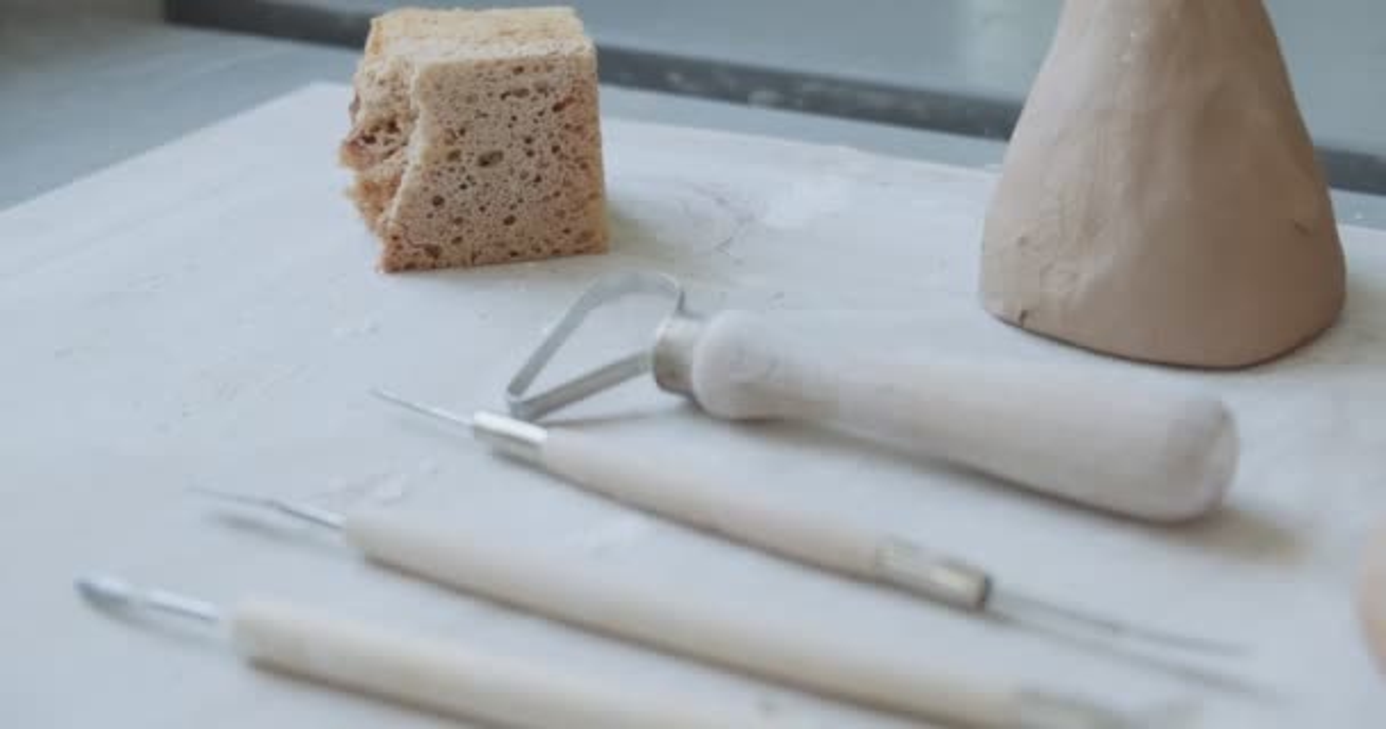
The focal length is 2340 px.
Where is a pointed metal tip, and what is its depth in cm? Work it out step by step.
Position in the image: (1113, 625)
Endpoints: (995, 600), (1245, 654)
Size in the image = sqrt((1245 - 995)^2 + (654 - 600)^2) = 256 px
Physical size: about 5.1 cm
Distance = focal length * physical size / size in the image = 2340 * 5.1 / 256 = 46.6 cm
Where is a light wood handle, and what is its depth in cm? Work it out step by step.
Position in the image: (985, 418)
Endpoints: (689, 354), (1232, 468)
Size in the image = sqrt((1232 - 689)^2 + (468 - 354)^2) = 555 px
Physical size: about 11.7 cm
Distance = focal length * physical size / size in the image = 2340 * 11.7 / 555 = 49.3 cm
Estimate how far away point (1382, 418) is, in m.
0.536
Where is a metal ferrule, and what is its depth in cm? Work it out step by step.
Position in the image: (933, 575)
Endpoints: (876, 554), (990, 595)
Size in the image = sqrt((990 - 876)^2 + (595 - 554)^2) = 121 px
Physical size: about 2.4 cm
Distance = focal length * physical size / size in the image = 2340 * 2.4 / 121 = 46.4 cm
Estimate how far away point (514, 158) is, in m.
0.638
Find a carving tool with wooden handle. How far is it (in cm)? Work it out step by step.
Position in the image: (785, 527)
Endpoints: (374, 390), (1236, 650)
Size in the image = sqrt((1236 - 374)^2 + (650 - 390)^2) = 900 px
Physical size: about 18.4 cm
Distance = focal length * physical size / size in the image = 2340 * 18.4 / 900 = 47.8 cm
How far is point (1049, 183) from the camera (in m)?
0.567
